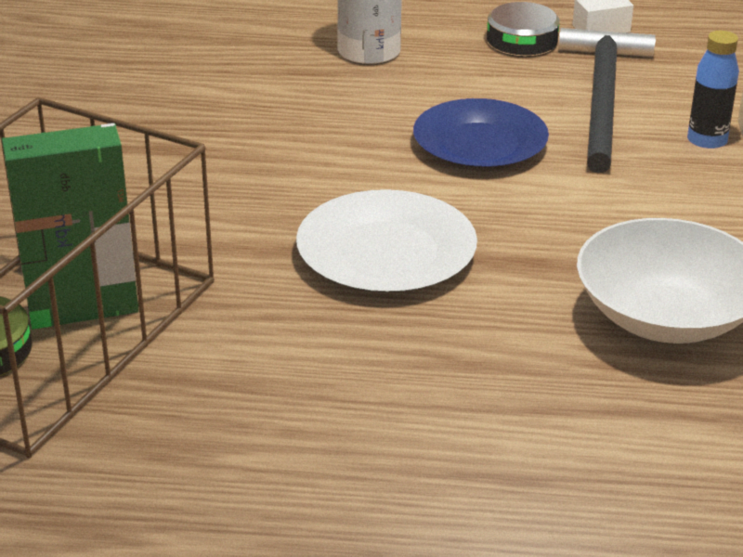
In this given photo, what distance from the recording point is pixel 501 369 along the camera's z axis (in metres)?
1.287

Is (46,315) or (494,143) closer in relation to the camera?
(46,315)

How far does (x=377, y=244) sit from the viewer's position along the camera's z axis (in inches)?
56.47

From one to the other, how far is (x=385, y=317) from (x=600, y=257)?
205 mm

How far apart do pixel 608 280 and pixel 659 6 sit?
24.70 inches

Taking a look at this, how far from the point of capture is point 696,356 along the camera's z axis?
1.304 meters

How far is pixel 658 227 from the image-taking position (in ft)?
4.568

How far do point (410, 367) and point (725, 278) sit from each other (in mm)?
308

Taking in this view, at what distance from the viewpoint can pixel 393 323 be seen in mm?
1340

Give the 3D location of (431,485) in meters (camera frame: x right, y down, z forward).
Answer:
(0.047, 0.162, 1.170)

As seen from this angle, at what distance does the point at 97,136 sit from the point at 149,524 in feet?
1.097

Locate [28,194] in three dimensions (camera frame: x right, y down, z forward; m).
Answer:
(-0.286, -0.070, 1.250)

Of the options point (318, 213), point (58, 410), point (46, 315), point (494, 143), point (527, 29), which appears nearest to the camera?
point (58, 410)

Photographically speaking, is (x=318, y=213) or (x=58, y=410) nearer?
(x=58, y=410)

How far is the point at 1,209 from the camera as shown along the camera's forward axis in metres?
1.488

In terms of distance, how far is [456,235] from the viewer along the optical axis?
1.434 m

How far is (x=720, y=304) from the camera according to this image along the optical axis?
1.353 m
